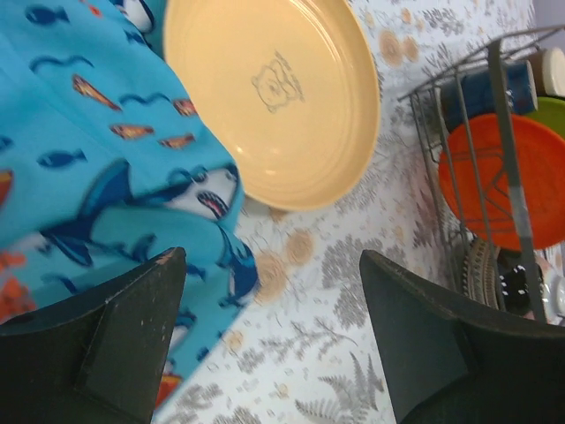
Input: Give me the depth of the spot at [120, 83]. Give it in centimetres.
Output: 17.4 centimetres.
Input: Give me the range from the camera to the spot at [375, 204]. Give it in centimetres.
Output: 35.4 centimetres.
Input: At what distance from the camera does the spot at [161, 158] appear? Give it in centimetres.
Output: 16.8 centimetres.
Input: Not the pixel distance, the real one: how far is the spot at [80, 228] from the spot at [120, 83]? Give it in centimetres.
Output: 7.5 centimetres.
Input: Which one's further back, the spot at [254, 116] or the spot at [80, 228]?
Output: The spot at [254, 116].
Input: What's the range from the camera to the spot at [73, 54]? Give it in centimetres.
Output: 16.2 centimetres.
